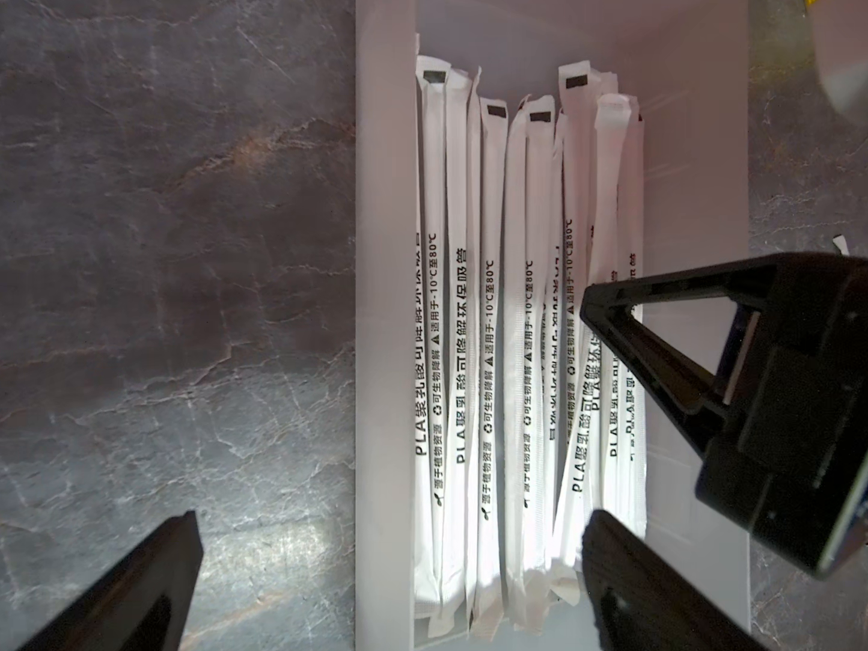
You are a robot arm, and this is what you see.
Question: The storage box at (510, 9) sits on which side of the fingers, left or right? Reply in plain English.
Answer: The side of the gripper that the storage box at (510, 9) is on is the right.

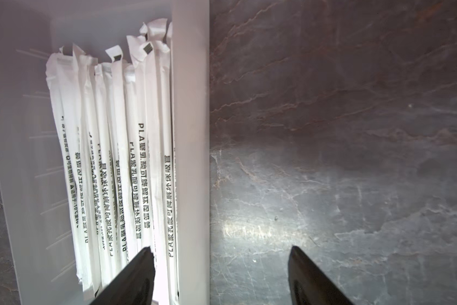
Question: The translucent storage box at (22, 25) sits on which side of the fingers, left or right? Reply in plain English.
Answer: The side of the gripper that the translucent storage box at (22, 25) is on is the left.

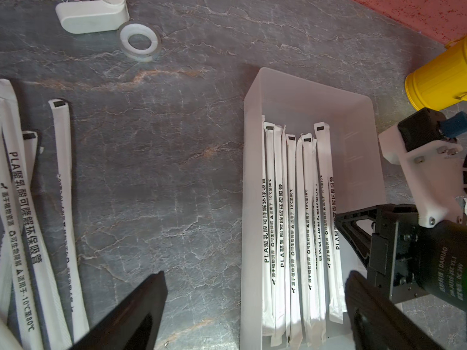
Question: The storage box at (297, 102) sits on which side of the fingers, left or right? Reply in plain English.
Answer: The side of the gripper that the storage box at (297, 102) is on is the right.

